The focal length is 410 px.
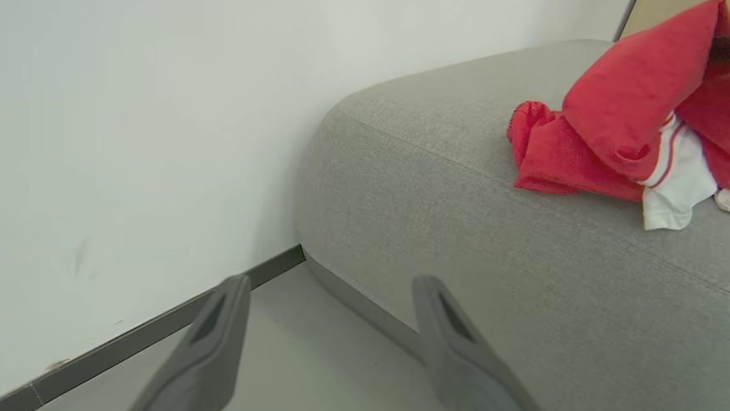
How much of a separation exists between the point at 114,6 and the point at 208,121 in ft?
0.501

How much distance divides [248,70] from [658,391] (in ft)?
1.728

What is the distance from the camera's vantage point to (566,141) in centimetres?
37.0

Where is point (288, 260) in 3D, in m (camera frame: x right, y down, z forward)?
(-0.139, 0.102, 0.736)

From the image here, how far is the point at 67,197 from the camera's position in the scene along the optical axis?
0.396 metres

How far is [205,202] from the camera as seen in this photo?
535 millimetres

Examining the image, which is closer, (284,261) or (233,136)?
(233,136)

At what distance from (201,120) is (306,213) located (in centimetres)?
19.5

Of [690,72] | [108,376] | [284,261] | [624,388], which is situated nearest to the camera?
[690,72]

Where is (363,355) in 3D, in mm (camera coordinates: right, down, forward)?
(-2, 229, 613)

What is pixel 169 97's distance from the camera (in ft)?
1.415

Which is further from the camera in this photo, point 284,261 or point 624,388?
point 284,261

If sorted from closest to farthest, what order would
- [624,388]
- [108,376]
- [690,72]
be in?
[690,72] < [624,388] < [108,376]

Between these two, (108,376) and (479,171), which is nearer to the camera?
(479,171)

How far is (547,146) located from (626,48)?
98 millimetres

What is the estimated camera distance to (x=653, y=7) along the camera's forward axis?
1.577 m

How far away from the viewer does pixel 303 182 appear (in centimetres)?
58.7

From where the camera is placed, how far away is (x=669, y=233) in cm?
35.7

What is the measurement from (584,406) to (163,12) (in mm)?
561

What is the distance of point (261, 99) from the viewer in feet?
1.730

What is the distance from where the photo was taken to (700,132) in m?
0.356

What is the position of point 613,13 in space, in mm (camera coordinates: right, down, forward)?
(872, -673, 1512)

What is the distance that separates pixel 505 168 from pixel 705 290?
19.1cm
